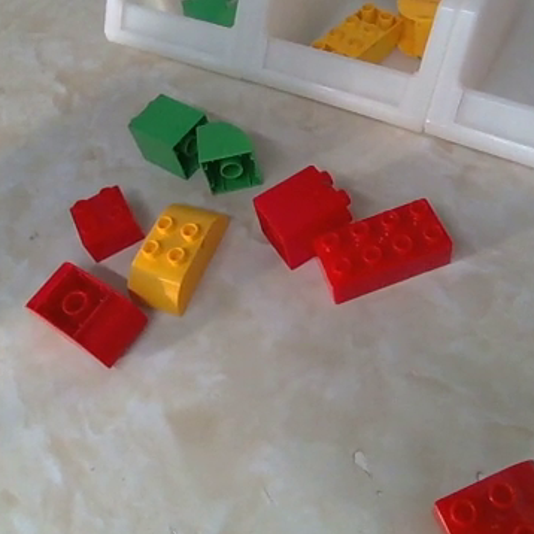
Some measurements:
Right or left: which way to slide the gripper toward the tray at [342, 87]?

right

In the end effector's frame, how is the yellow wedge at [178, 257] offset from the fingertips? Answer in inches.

1.8 in to the left, 3.4 in down, 7.8 in forward

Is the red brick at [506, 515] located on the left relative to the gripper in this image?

no

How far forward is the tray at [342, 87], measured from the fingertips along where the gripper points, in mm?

266 mm

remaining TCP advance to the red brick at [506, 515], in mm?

75 mm

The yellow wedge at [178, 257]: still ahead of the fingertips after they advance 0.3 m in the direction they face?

no

